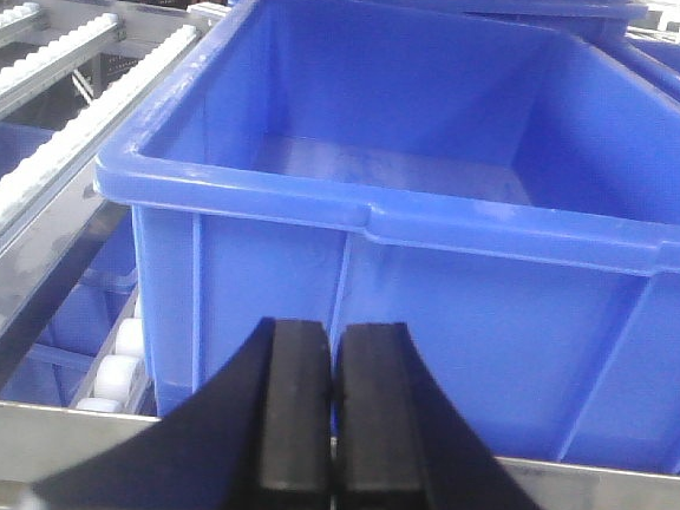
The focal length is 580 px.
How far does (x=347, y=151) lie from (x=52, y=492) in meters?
0.66

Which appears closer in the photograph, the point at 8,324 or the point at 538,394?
the point at 538,394

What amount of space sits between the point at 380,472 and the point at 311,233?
192mm

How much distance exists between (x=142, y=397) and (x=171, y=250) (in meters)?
0.12

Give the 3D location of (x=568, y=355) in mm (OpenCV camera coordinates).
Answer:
(113, 50, 298)

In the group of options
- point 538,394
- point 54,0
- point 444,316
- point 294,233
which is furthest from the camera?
point 54,0

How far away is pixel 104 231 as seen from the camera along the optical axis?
478 millimetres

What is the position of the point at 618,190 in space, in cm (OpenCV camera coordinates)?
(22.4, -5.2, 48.0)

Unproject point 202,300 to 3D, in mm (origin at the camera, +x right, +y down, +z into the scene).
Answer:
(-69, 23, 290)

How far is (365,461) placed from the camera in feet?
0.26

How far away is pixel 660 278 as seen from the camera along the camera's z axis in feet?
0.89

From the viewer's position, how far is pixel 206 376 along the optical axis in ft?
1.07

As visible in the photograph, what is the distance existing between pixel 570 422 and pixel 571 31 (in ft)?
1.54

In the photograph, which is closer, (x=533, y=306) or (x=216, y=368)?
(x=533, y=306)

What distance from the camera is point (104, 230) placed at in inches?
18.79

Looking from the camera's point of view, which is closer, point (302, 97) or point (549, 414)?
point (549, 414)

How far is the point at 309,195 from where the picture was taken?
245mm

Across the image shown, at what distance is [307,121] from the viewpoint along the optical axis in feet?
2.31

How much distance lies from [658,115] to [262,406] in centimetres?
44.0

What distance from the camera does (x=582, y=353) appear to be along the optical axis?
29.7cm

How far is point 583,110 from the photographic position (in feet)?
1.82

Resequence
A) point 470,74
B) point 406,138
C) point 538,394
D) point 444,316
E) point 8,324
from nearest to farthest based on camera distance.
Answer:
point 444,316
point 538,394
point 8,324
point 470,74
point 406,138

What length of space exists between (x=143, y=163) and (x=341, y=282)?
0.10 m
